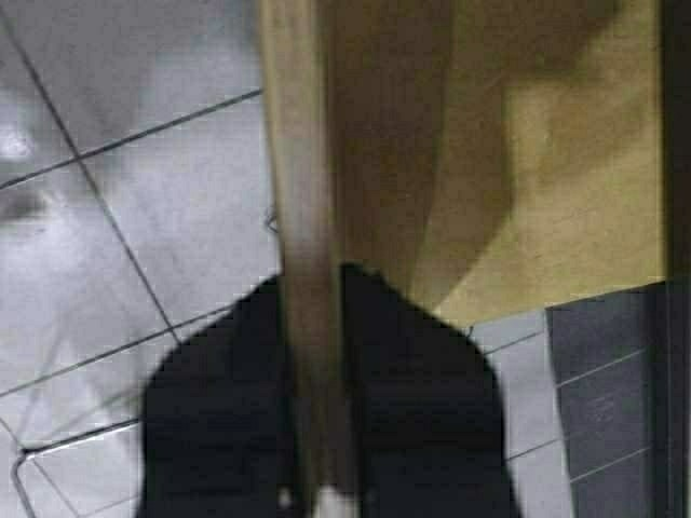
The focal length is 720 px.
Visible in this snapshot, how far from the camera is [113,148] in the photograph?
81.3cm

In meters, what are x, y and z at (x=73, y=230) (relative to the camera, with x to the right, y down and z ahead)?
(-0.318, -0.057, 0.847)

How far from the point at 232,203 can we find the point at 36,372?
0.345 m

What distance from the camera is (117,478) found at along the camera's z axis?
3.444 feet

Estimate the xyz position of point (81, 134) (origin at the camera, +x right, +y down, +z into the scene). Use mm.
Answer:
(-290, -160, 793)

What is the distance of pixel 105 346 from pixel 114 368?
3.7cm

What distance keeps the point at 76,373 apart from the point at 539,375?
0.690 metres

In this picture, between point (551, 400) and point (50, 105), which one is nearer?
point (50, 105)

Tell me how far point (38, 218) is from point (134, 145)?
0.143 metres

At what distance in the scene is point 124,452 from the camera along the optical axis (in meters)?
1.026

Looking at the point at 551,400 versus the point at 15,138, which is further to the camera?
the point at 551,400

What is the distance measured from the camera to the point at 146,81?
78.1cm

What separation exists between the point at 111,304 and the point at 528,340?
60.9 centimetres

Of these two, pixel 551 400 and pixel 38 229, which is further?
pixel 551 400

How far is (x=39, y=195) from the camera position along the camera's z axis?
32.22 inches

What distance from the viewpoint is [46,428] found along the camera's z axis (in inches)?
38.64

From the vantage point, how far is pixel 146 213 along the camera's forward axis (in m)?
0.856

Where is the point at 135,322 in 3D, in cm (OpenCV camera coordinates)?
(-26.8, 5.7, 92.5)

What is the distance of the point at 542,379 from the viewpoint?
44.98 inches

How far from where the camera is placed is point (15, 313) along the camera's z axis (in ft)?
2.899

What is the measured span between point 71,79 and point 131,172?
119 millimetres
